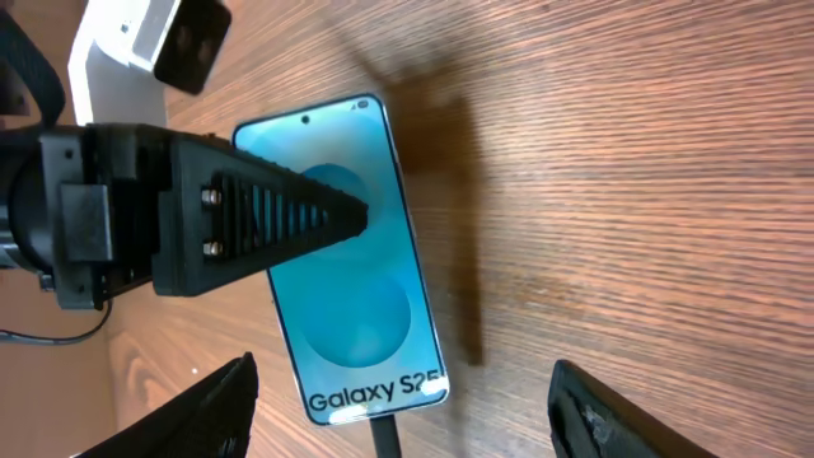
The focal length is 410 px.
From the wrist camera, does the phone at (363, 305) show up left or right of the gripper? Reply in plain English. To center on the phone at (363, 305), the arm must translate left.
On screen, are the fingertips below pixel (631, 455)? No.
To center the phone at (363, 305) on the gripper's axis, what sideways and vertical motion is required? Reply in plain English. In the gripper frame, pointing the fingers straight at the phone at (363, 305) calls for a shift of 0.7 in left and 1.6 in down.
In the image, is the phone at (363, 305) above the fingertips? Yes.
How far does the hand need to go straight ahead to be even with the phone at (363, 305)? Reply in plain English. The approach-axis offset between the TCP and the phone at (363, 305) is 3.3 in.
